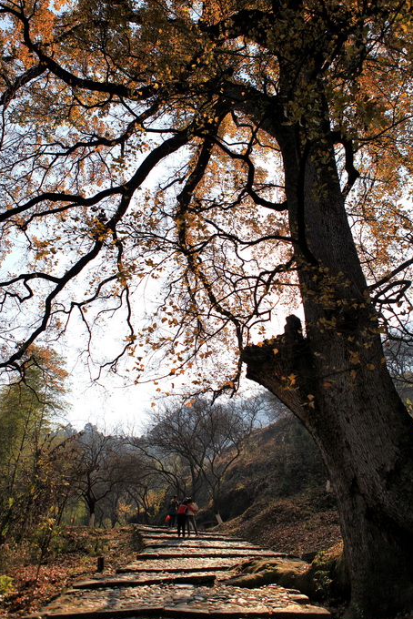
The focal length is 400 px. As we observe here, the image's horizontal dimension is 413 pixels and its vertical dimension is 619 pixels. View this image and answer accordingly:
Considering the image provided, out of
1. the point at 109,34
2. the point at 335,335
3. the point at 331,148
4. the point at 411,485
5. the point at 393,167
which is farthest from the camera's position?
the point at 393,167

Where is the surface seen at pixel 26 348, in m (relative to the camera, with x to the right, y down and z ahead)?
(-3.46, 0.75, 7.69)

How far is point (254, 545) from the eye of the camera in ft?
44.0

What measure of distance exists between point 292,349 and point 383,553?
2.52 metres

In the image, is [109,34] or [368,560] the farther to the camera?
[109,34]

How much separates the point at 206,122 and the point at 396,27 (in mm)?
4291

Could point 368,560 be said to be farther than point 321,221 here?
No

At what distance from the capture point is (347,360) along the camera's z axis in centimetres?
493

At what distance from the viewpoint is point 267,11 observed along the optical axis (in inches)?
302

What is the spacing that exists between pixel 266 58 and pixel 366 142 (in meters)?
1.86

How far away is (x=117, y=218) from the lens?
7.35m

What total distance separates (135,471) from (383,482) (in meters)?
27.9

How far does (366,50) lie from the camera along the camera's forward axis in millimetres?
4031

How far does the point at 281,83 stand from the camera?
635 centimetres

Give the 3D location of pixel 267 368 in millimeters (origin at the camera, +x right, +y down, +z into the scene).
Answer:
(883, 847, 5794)

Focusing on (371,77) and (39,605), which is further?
(371,77)

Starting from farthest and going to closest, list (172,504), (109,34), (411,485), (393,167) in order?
(172,504)
(393,167)
(109,34)
(411,485)

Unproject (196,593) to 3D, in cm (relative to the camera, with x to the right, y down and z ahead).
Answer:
(-12, 368, 519)

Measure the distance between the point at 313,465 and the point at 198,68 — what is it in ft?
62.9

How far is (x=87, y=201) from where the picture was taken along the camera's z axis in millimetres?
7463

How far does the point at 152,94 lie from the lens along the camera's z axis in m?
7.28

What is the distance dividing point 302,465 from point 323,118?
19.7 metres

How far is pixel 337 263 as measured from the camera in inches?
220
